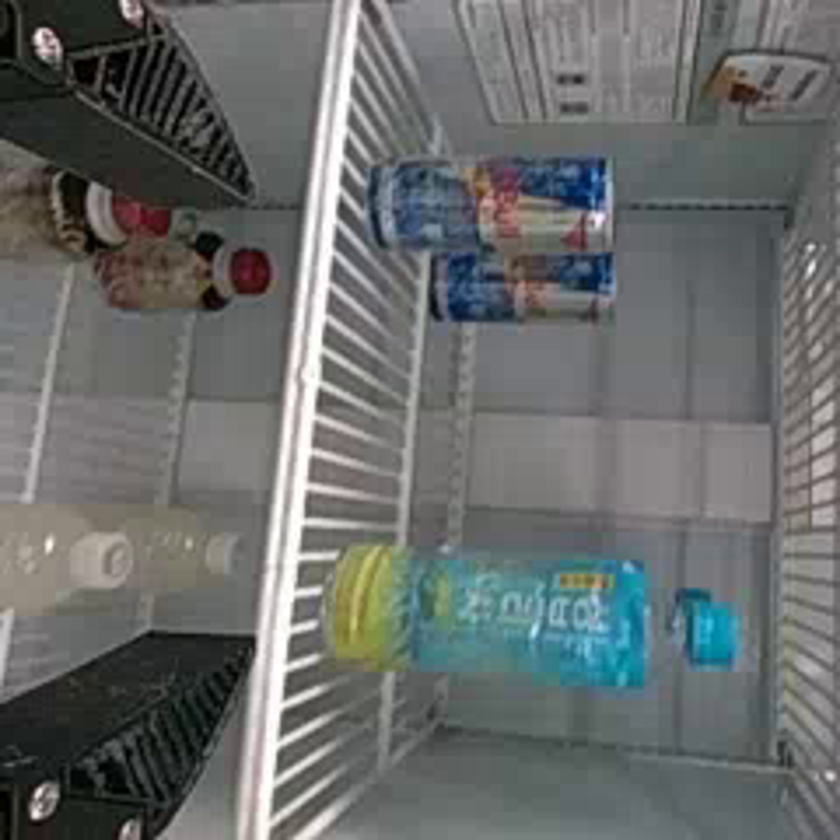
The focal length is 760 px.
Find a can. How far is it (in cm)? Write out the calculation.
Position in the image: (495, 288)
Endpoints: (432, 287), (614, 287)
Size in the image = 614 − 432 = 182 px
True size ≈ 12.7 cm
Depth = focal length × true size / size in the image = 760 × 12.7 / 182 = 53.0 cm
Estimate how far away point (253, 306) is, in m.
0.740
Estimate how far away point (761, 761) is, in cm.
59.7
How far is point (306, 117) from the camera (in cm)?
56.7
